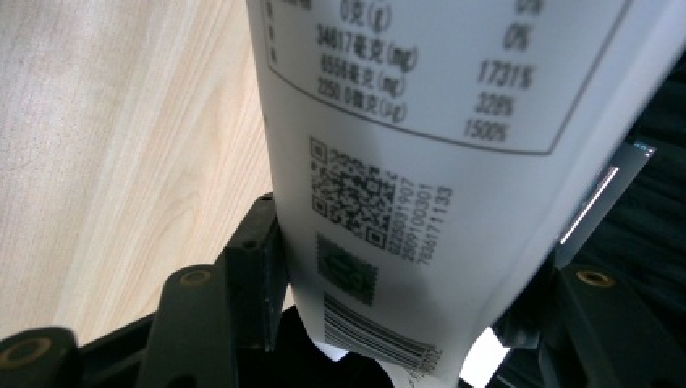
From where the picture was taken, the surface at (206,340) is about 5.3 centimeters away.
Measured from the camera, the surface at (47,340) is 5.6 centimeters away.
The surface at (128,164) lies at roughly 18.6 centimeters from the camera.
